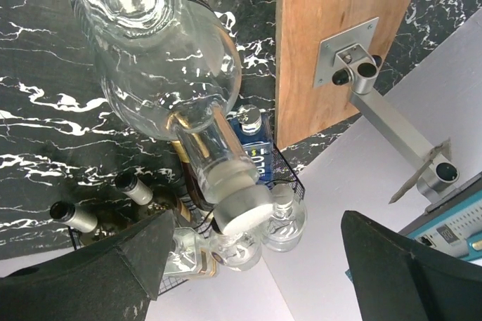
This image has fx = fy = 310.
To get the slim brown bottle at (98,225) to the horizontal middle of the wrist-camera image, which way does it need to be moved sideways?
Answer: Right
in this photo, which way does the blue bottle at (249,124) have to slide to end up at the slim brown bottle at (98,225): right or left?
Answer: Left
Say the robot moves its gripper 31 cm forward in the direction it's pointing. Would the fingertips end up short of where they'd be level with the slim brown bottle at (98,225)? Yes or no?
Answer: No
